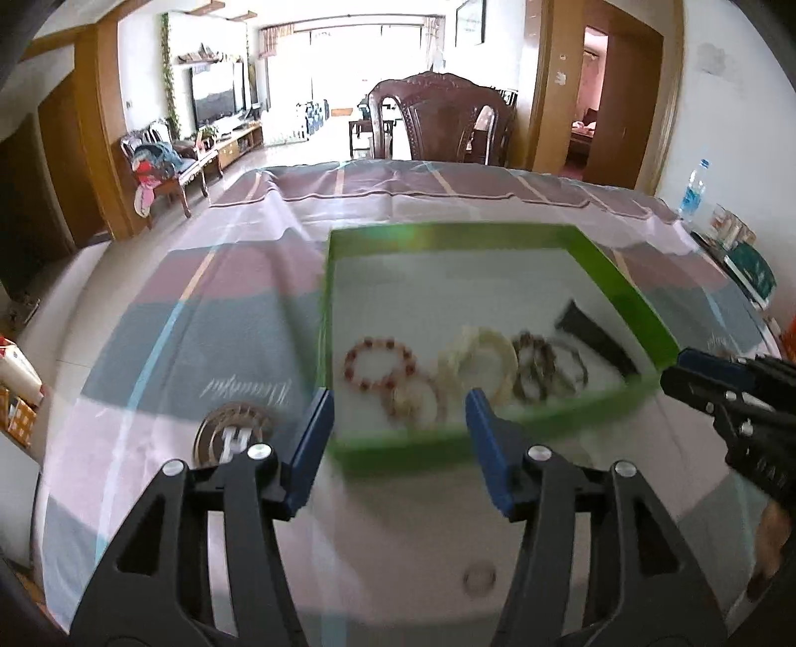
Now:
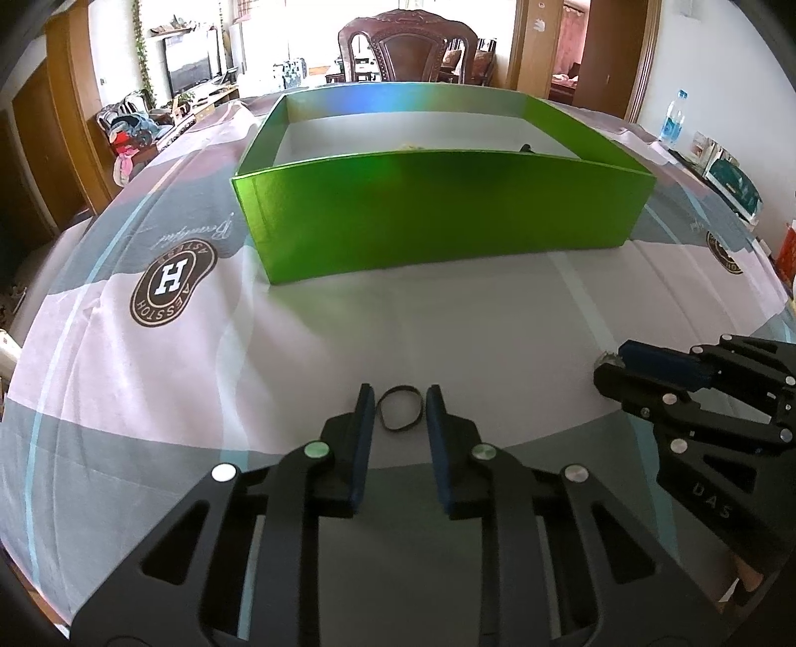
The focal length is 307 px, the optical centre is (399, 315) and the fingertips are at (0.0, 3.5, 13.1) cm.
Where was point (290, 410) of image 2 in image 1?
[380, 593]
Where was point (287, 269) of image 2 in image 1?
[359, 466]
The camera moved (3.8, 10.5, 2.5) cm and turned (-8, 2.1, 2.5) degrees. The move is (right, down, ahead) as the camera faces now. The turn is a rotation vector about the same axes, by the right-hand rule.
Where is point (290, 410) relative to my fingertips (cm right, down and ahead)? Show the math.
Same point in image 1: (380, 593)
Lens distortion: too large to triangulate
Estimated depth ≈ 12.7 cm
Right of the camera ≈ -4.9 cm
Down from the camera ≈ 4.3 cm
Offset = (right, down, depth) - fingertips = (-4.9, 4.3, 12.7) - (0.0, 3.5, 13.1) = (-4.9, 0.8, -0.4) cm
Is that point where the fingertips would close? maybe
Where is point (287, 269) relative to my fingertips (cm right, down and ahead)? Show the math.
Same point in image 1: (359, 466)
Lens distortion: too large to triangulate
Estimated depth ≈ 16.3 cm
Right of the camera ≈ -6.2 cm
Down from the camera ≈ -2.6 cm
Offset = (right, down, depth) - fingertips = (-6.2, -2.6, 16.3) - (0.0, 3.5, 13.1) = (-6.2, -6.1, 3.2) cm
Is that point where the fingertips would close? no
